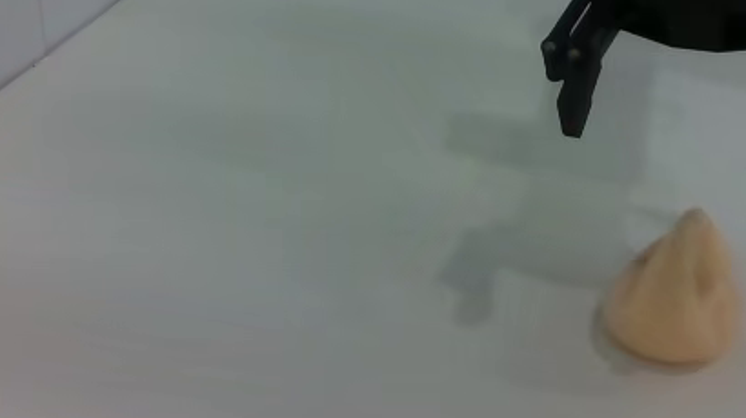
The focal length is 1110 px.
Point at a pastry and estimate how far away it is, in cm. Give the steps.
Location: (674, 293)
Opposite edges: (637, 255), (727, 353)
Size in the image = sqrt((727 - 637)^2 + (353 - 255)^2) = 133 px
Actual size: about 5.6 cm
Depth = focal length * actual size / size in the image = 1110 * 5.6 / 133 = 46.7 cm
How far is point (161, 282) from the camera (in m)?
0.497
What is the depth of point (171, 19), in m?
0.752
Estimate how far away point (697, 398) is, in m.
0.446
